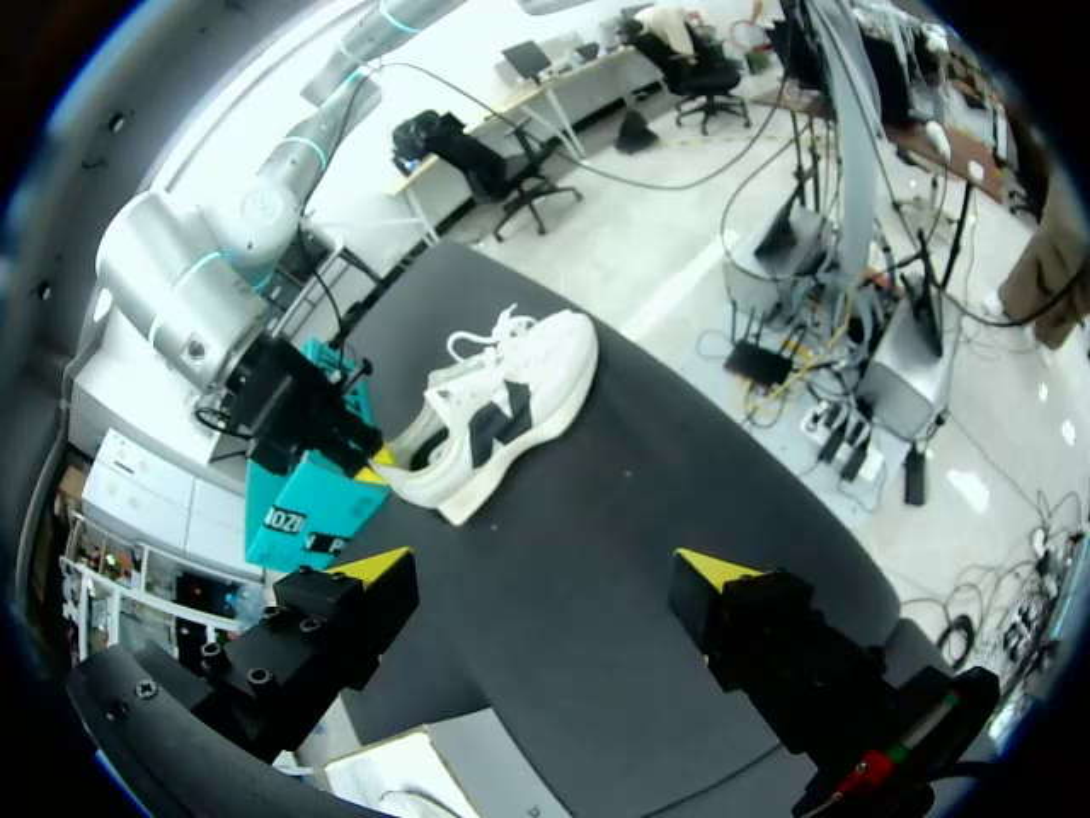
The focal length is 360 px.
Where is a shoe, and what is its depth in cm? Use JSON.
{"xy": [501, 401], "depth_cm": 36.4}
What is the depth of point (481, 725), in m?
0.264
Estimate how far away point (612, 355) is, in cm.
43.2
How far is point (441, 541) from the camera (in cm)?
43.5
